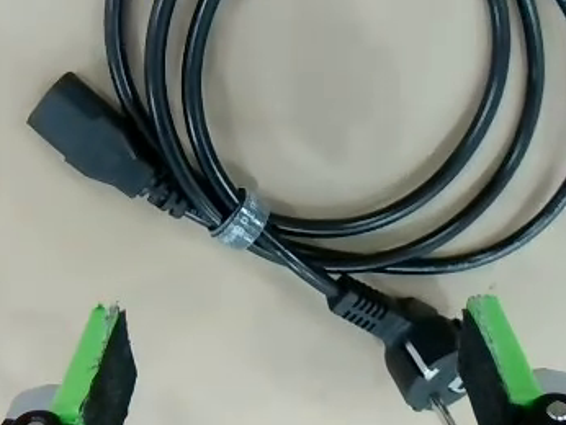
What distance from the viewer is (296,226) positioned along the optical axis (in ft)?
0.703

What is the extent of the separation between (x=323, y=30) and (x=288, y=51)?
0.045ft

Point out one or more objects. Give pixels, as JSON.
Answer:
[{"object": "power cord", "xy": [244, 221]}]

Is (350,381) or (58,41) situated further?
(350,381)

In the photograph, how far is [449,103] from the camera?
0.683 ft

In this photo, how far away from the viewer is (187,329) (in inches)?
9.11

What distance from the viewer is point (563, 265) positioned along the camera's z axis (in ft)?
0.789

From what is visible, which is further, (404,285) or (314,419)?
(314,419)

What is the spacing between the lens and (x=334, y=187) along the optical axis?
0.707ft

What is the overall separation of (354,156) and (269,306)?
68mm

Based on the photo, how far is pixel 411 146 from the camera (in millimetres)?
213

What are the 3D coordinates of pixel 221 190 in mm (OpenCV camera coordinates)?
(-21, -7, 199)

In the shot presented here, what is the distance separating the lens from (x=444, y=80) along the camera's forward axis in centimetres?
20.5

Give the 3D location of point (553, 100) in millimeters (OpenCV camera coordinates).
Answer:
(106, -42, 212)

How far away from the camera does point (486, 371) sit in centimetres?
12.1

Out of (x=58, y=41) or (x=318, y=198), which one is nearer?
(x=58, y=41)

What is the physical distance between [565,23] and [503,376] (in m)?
0.153

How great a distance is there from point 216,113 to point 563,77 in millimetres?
133
